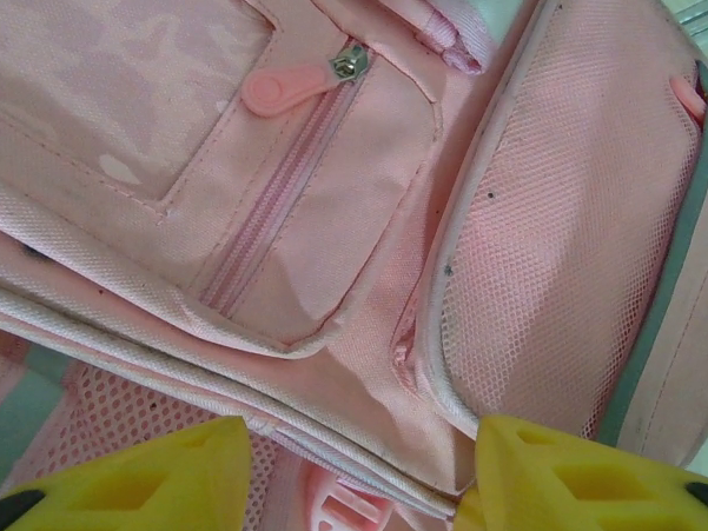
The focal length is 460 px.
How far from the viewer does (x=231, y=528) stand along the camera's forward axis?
0.271 feet

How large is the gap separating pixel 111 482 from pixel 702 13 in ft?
2.583

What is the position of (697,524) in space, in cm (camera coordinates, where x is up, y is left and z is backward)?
(-3.1, -4.1, -5.5)

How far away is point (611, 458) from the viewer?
0.071 m

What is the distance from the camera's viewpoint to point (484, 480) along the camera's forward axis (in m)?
0.089

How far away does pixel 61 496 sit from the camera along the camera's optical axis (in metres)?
0.063

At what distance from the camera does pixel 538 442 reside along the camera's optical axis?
0.078 meters

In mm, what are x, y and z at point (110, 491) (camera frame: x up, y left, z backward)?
(-35, 37, -70)

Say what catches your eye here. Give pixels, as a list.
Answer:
- pink plastic buckle (337, 520)
- mesh side pocket (567, 257)

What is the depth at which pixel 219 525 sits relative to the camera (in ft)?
0.249

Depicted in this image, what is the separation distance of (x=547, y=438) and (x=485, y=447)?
1.3 cm

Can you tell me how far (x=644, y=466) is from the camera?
6.8 centimetres

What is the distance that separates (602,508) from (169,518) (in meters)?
0.056

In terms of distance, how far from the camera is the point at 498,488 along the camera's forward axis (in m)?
0.080
